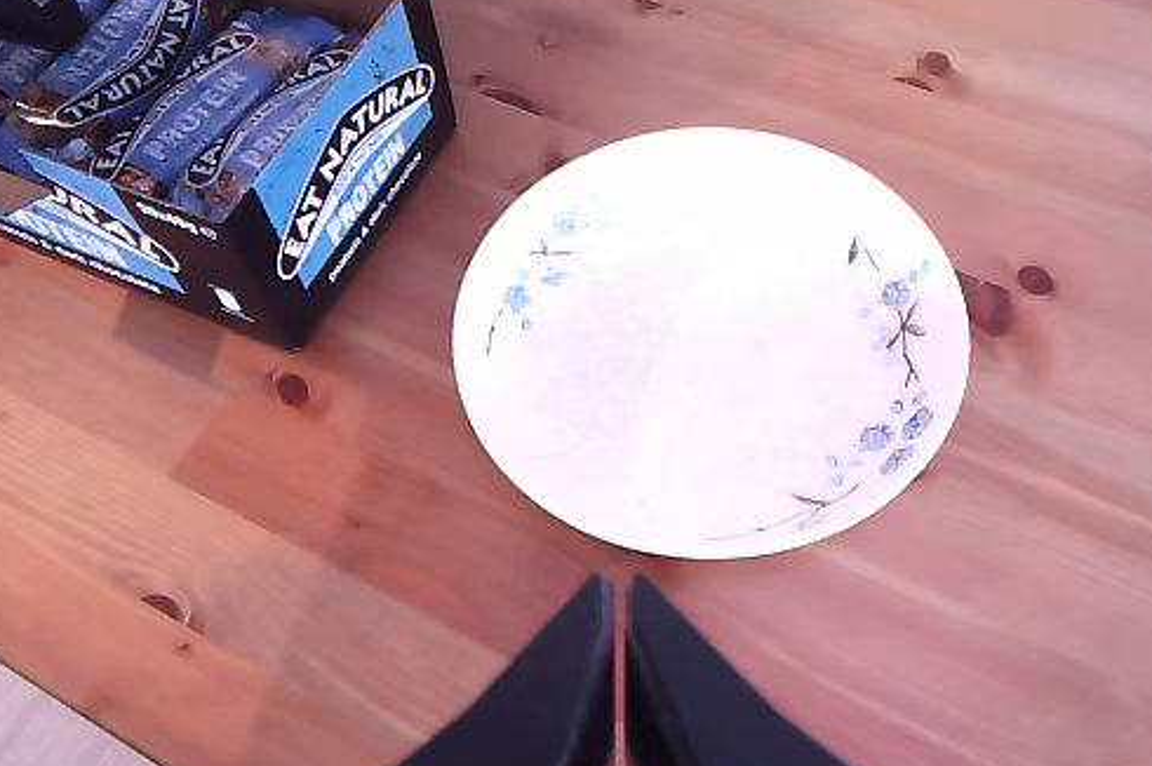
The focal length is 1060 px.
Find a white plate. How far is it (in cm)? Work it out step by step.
Position in the image: (713, 344)
Edge pixels: (452, 344), (967, 344)
Span in the image = 967 - 452 = 515 px
True span ≈ 19.2 cm
Distance from the camera = focal length · true span / span in the image = 1060 · 19.2 / 515 = 39.5 cm
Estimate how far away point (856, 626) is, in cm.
37.8
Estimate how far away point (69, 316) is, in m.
0.465
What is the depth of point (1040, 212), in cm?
46.5
